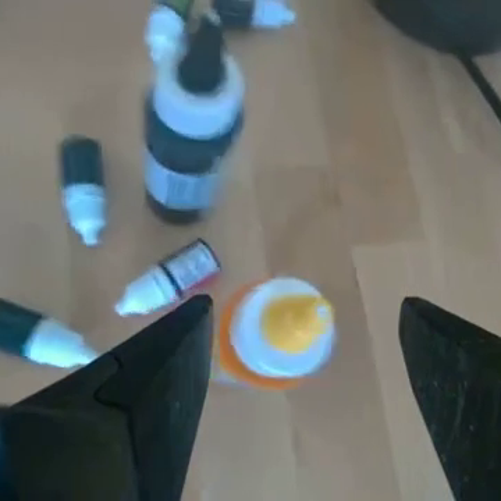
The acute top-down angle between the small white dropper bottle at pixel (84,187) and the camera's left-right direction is 85 degrees.
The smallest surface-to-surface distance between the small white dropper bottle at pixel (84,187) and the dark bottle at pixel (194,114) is 1.9 centimetres.
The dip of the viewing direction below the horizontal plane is 69 degrees.
